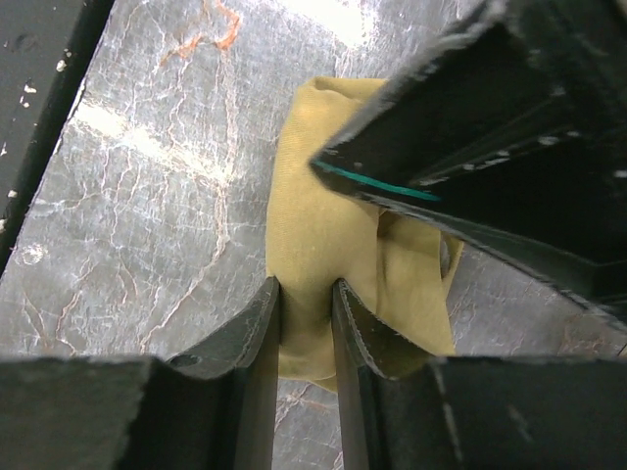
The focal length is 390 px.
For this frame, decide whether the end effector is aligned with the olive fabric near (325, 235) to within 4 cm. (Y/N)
Y
